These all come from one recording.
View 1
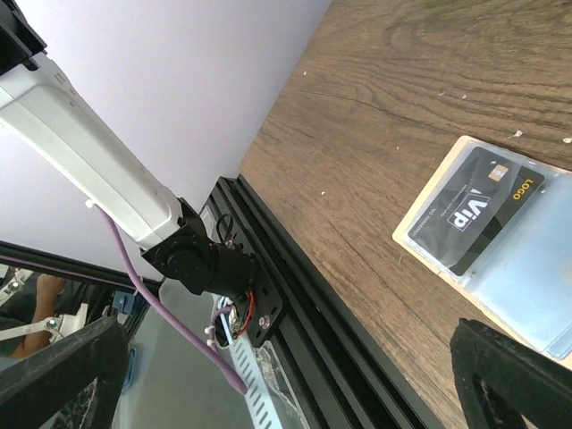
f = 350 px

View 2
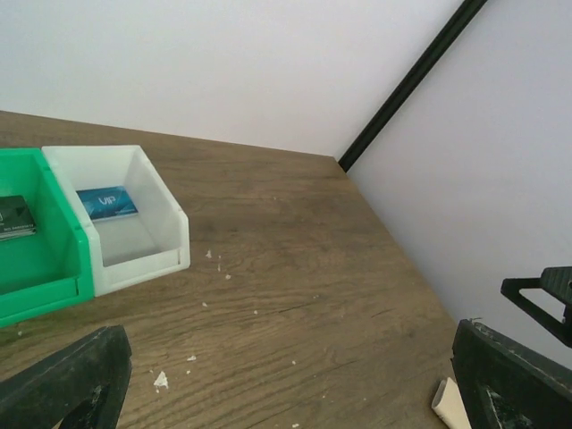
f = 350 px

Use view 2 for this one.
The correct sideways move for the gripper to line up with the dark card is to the left.
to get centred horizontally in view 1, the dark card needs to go left.
